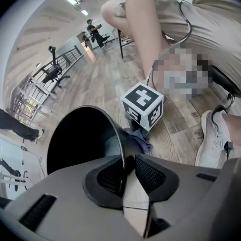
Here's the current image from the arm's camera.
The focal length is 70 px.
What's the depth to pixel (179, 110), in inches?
11.0
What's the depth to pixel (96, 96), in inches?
23.3
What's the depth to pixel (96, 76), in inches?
30.9
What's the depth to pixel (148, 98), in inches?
5.1
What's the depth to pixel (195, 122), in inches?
8.9
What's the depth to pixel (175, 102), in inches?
12.0
